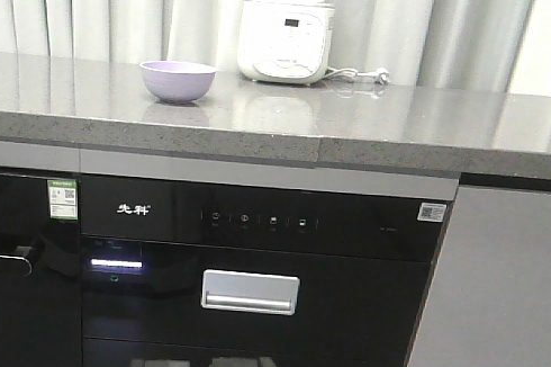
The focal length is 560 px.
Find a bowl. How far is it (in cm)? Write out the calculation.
Location: (173, 81)
Edges: (144, 82), (211, 82)
Span in the image = 211 - 144 = 67 px
Real span ~ 11.7 cm
Depth = focal length * real span / span in the image = 560 * 11.7 / 67 = 97.8 cm
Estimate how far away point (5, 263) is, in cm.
90.5
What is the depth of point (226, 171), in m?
0.875
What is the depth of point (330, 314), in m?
0.977
